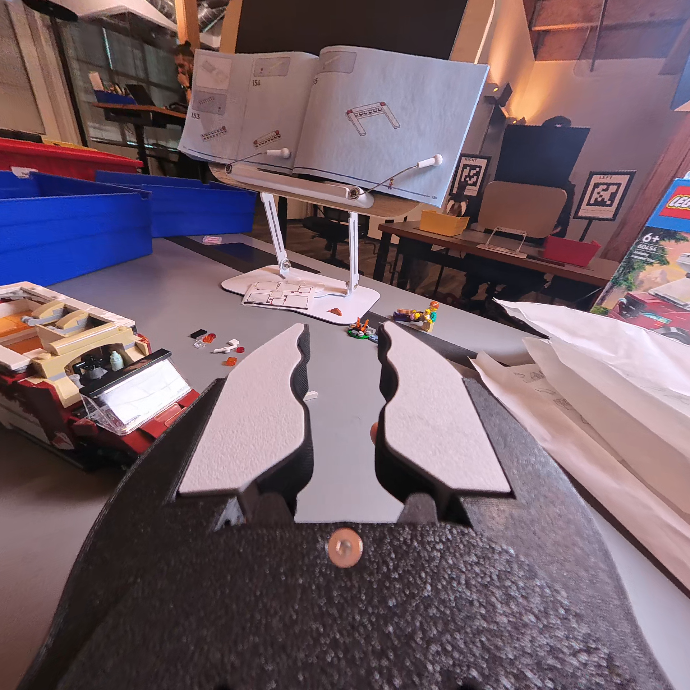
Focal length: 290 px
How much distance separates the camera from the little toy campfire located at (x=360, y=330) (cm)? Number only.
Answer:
37.3
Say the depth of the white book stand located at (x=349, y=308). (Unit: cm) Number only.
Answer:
43.3
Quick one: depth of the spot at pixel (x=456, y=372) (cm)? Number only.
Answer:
9.6
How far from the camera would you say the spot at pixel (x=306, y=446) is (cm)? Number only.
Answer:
7.2
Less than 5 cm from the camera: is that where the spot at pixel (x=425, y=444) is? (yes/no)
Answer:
no
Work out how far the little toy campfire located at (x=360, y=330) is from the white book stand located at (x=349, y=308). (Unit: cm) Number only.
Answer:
7.2
